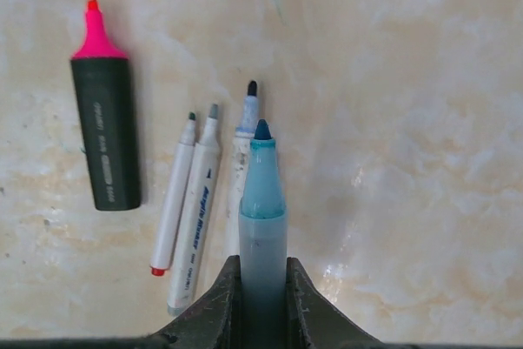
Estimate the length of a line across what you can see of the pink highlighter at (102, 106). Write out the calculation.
True size: about 2.6 cm
Endpoints: (78, 110), (134, 101)
Size in pixels = sqrt((134 - 78)^2 + (110 - 101)^2) = 57 px
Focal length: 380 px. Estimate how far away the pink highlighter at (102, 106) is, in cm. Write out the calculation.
Distance = focal length * true size / size in pixels = 380 * 2.6 / 57 = 17.3 cm
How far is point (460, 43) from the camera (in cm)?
17.5
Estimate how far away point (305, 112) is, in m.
0.185
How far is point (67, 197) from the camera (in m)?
0.203
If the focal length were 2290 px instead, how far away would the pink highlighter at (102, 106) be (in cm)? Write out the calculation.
Distance = focal length * true size / size in pixels = 2290 * 2.6 / 57 = 104.5 cm
